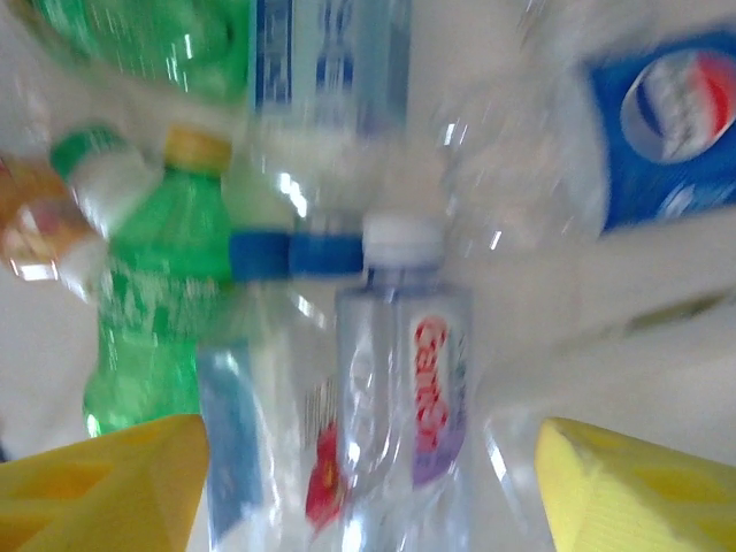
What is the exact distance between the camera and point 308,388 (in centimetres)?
22.2

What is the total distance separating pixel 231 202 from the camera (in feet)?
0.714

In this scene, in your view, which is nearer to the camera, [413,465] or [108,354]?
[413,465]

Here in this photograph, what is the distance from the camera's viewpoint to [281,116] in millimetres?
170

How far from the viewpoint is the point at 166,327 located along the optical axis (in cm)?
20.6

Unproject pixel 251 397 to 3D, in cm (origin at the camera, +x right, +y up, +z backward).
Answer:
(-5.5, -5.8, -21.5)

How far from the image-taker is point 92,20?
0.646 feet

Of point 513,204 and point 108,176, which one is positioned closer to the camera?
point 513,204

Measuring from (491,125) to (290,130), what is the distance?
0.243 ft

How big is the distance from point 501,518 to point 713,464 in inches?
6.07

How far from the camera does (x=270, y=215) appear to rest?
21.6 cm

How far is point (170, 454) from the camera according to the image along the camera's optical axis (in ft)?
0.257

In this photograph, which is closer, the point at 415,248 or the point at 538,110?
the point at 538,110

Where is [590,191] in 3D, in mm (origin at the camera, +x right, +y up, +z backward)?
(65, 25, -131)

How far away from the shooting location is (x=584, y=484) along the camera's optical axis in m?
0.075

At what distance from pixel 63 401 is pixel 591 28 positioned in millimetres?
365

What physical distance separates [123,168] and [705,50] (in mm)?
232
